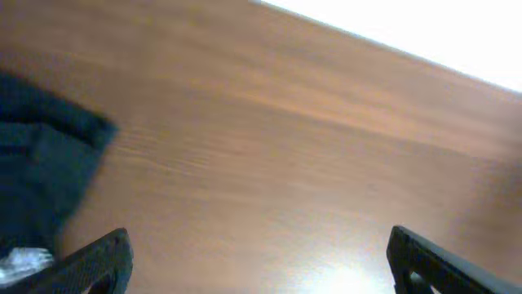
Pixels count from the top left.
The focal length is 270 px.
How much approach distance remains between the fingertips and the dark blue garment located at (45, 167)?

5.9 inches.

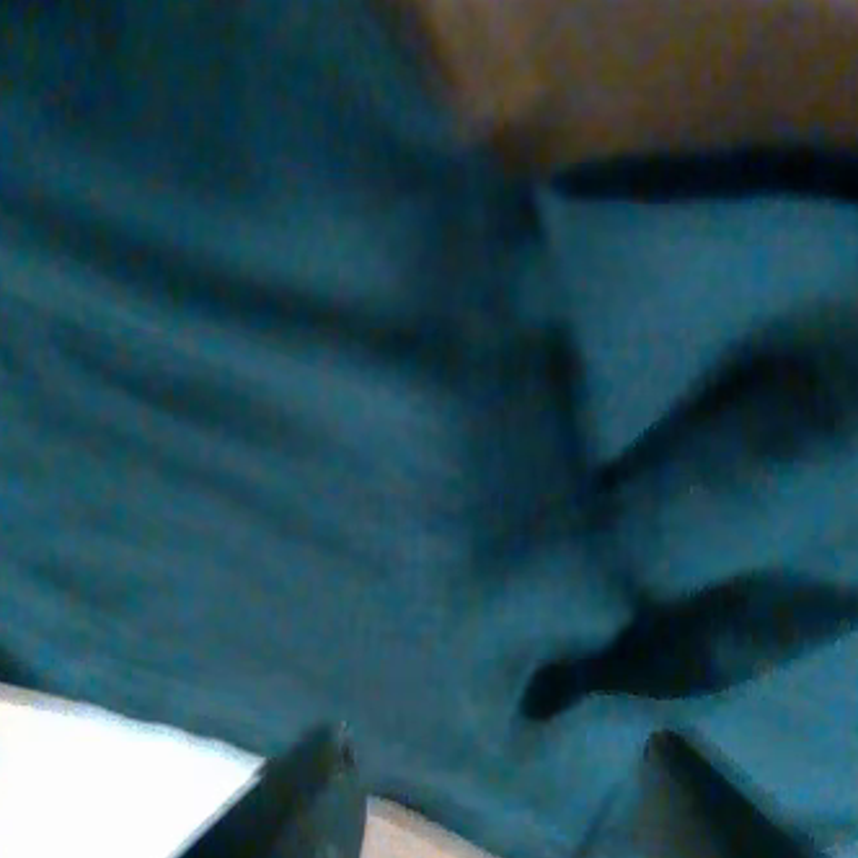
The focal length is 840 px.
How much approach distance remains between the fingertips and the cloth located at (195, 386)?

4.2 inches.

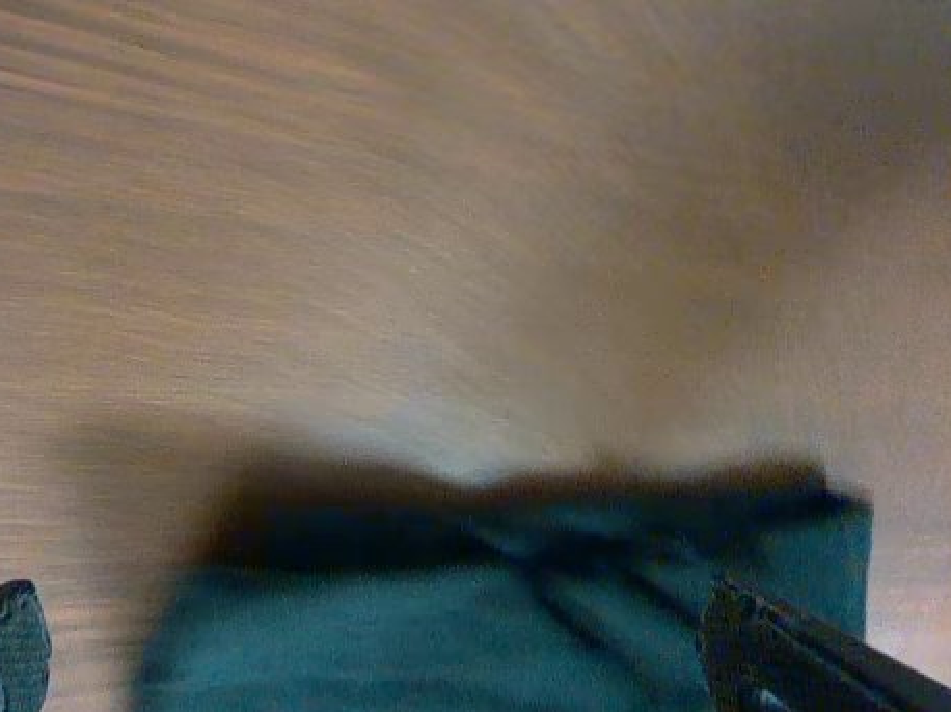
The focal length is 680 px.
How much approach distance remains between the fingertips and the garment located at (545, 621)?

3.7 inches.

